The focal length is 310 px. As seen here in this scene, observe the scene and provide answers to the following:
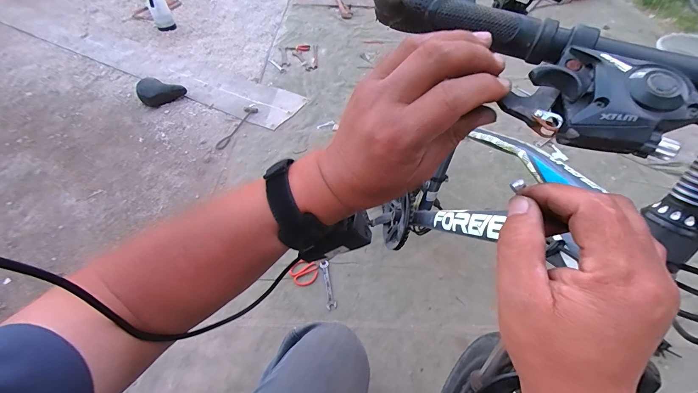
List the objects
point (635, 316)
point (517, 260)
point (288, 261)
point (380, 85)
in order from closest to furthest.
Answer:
point (635, 316), point (517, 260), point (380, 85), point (288, 261)

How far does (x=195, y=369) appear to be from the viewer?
868 mm

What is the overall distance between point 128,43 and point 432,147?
277.9cm

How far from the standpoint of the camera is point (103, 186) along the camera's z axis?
1.36m

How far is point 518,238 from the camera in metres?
0.18

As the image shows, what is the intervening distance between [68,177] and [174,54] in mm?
1083

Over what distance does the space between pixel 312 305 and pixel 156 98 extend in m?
1.43

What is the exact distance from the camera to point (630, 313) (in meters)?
0.14

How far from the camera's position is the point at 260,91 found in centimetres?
177.0

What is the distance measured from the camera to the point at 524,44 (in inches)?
8.38

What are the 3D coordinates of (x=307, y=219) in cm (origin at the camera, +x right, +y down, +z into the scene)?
(-3.3, 1.8, 25.0)

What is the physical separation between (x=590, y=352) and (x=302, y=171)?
0.21 metres

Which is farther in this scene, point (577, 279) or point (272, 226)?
point (272, 226)

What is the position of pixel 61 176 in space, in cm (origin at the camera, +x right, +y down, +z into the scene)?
(-125.0, -8.6, 136.4)

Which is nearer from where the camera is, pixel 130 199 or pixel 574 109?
pixel 574 109

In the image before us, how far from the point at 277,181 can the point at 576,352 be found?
8.54 inches

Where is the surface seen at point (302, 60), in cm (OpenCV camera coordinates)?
(-27.3, -79.5, 184.3)

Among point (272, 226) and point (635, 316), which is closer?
point (635, 316)

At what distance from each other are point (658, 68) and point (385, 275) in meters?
0.91

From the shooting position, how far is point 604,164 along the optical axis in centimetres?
125.3

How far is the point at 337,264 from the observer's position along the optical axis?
1.04m

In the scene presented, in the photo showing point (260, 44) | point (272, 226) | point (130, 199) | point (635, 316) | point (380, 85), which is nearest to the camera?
point (635, 316)

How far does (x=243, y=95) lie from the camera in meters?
1.72
